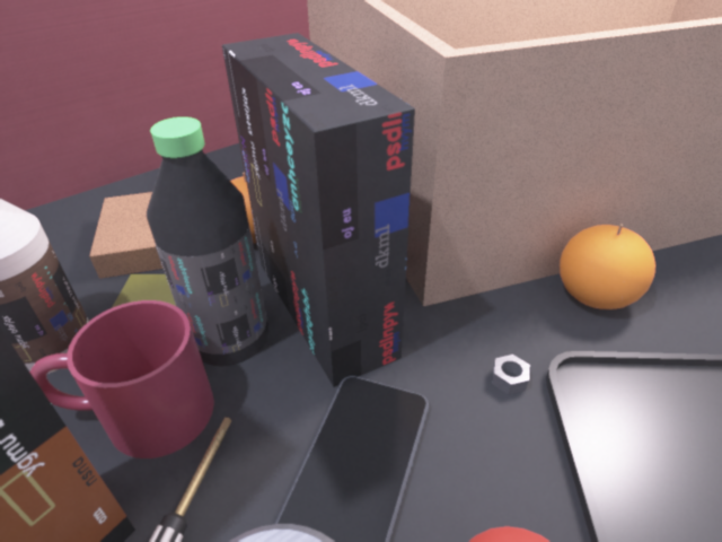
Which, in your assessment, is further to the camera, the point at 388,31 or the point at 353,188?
the point at 388,31

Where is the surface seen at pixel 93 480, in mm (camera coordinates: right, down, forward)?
(-143, 112, 273)

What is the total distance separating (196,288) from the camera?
363 mm

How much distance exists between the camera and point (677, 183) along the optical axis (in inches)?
18.63

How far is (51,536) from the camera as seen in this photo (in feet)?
0.865

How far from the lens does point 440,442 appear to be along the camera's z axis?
36.2 cm

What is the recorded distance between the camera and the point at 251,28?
2.982ft

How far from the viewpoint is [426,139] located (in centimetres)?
38.2

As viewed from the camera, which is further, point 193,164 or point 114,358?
point 114,358

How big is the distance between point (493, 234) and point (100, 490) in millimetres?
337

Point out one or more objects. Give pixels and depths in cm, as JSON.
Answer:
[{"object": "bottle", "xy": [205, 246], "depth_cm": 34.2}, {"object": "mug", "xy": [130, 353], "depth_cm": 38.2}, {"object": "nut", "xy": [511, 367], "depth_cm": 40.5}, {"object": "box", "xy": [326, 195], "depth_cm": 29.0}]

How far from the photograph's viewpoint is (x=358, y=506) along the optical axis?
0.319 meters

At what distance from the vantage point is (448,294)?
46.8cm

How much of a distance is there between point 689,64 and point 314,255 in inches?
12.78

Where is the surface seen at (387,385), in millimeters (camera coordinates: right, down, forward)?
(20, 87, 390)

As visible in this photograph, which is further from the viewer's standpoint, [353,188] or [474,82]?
[474,82]

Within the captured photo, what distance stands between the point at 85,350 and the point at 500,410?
296 mm

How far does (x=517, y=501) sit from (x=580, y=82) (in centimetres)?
29.4
